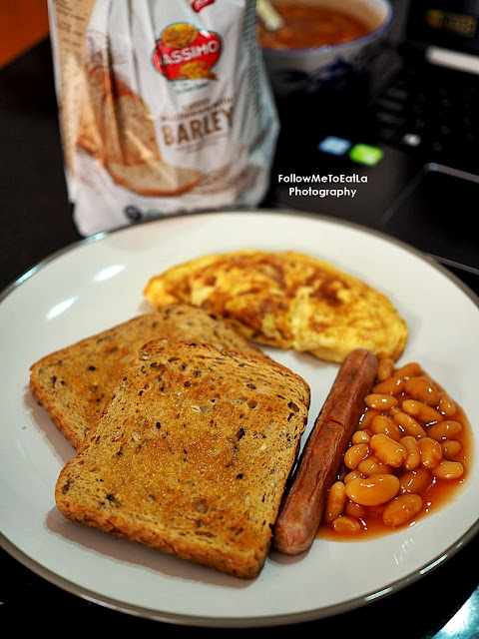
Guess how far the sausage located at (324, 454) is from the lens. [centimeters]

55.2 centimeters

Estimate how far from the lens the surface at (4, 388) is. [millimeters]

613 millimeters

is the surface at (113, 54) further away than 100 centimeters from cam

no

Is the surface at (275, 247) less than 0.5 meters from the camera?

no

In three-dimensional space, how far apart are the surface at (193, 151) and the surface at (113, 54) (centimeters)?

7.6 centimeters

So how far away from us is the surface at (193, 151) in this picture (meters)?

0.684 meters

